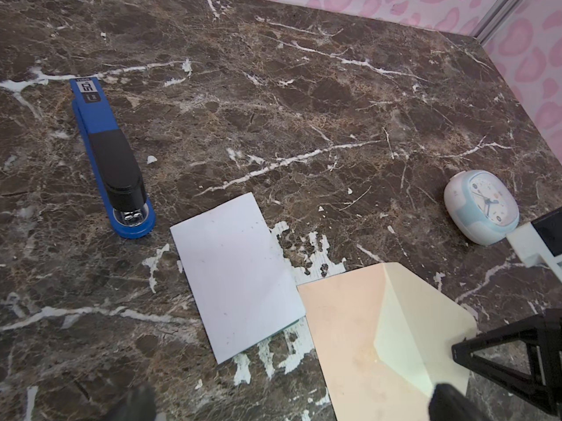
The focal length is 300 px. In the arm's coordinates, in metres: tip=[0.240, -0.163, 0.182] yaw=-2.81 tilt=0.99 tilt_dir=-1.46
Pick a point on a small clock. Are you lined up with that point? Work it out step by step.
Small clock: at (480, 203)
Going straight down, the gripper lands at: (218, 401)
Error right in the image ≈ 0.316 m
Error up in the image ≈ 0.216 m
Image right, in the arm's axes = (cos(yaw), sin(yaw)) = (cos(-2.81), sin(-2.81)) = (-0.946, -0.326)
Image up, in the arm's axes = (-sin(yaw), cos(yaw)) = (0.326, -0.946)
Move = error right · image right + error up · image up = 0.316 · (-0.946, -0.326) + 0.216 · (0.326, -0.946) = (-0.229, -0.307) m
Target = tip + move = (0.240, -0.163) + (-0.229, -0.307) = (0.011, -0.470) m
Length of the move = √((-0.229)² + (-0.307)²) = 0.383 m
Lined up (within 0.02 m)? 0.383 ≥ 0.02, so no
